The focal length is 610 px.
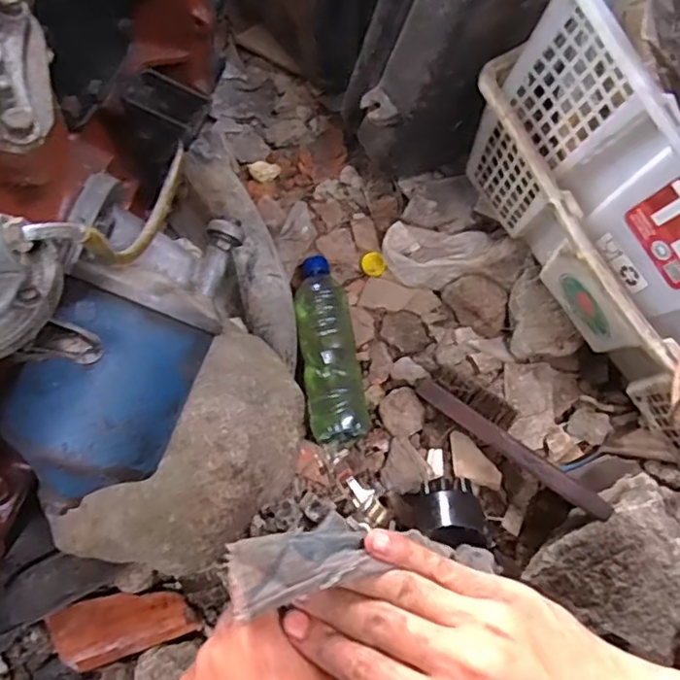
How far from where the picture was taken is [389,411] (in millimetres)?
714

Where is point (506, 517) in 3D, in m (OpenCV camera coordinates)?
(0.184, 0.196, 0.674)

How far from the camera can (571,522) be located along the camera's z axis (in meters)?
0.636

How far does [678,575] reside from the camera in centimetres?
55.8

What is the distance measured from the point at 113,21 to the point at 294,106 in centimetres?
46.3

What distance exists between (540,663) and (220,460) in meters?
0.287

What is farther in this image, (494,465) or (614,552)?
(494,465)

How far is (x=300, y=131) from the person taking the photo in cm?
85.1

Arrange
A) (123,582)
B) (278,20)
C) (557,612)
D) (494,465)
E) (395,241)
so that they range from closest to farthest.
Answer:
(557,612) → (123,582) → (494,465) → (395,241) → (278,20)

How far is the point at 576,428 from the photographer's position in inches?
27.92

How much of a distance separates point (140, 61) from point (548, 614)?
0.513 meters

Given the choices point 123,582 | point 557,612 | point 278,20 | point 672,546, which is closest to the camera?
point 557,612

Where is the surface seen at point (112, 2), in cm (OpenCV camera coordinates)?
(-16.1, -23.9, 43.0)

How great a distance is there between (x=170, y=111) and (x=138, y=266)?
203 mm

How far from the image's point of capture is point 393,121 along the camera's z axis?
680mm

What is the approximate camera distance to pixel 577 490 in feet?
1.922

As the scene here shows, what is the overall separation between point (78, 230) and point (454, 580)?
0.232m

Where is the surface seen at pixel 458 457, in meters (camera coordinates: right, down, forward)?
(0.135, 0.134, 0.695)

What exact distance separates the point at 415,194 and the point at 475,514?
1.369 feet

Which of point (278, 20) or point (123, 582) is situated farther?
point (278, 20)

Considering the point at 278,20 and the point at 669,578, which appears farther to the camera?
the point at 278,20

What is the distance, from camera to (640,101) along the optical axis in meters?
0.450

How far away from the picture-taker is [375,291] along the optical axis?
2.558 ft
